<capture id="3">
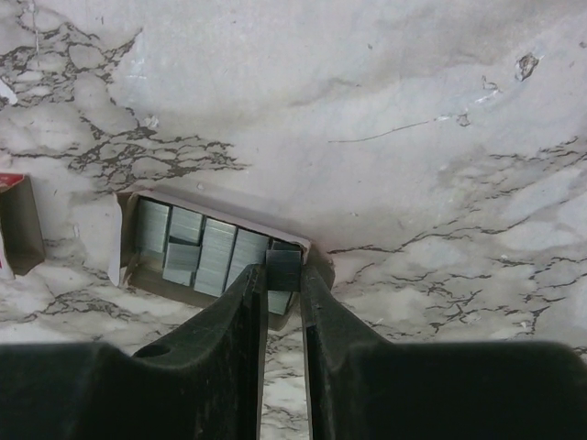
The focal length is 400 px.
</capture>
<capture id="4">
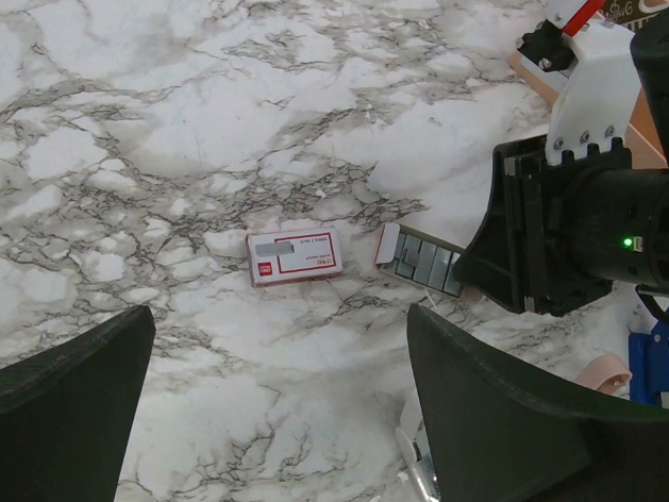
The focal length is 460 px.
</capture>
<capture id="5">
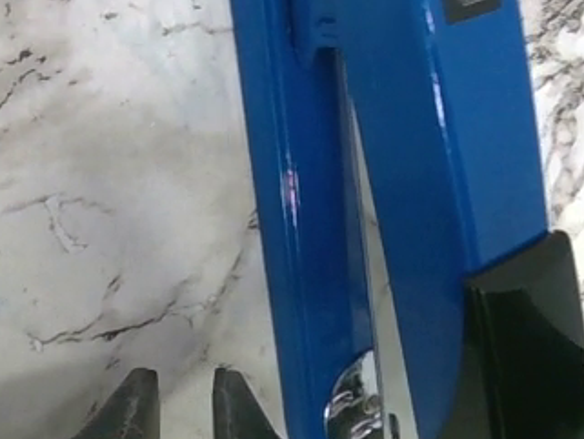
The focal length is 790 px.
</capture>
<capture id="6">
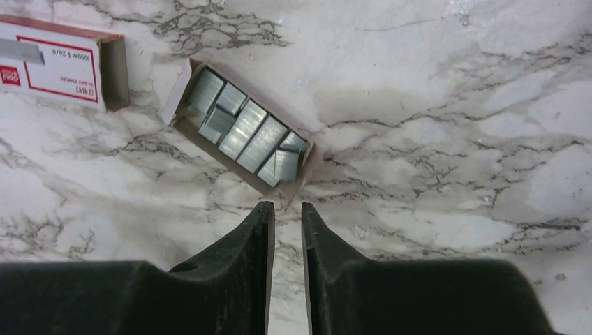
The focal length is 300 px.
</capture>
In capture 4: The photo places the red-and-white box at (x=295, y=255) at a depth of 13 inches.
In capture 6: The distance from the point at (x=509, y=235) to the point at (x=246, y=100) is 7 inches.
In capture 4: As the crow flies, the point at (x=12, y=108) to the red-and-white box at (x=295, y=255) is 10 inches.
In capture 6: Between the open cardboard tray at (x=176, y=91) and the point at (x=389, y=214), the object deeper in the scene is the point at (x=389, y=214).
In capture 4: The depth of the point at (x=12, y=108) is 13 inches.
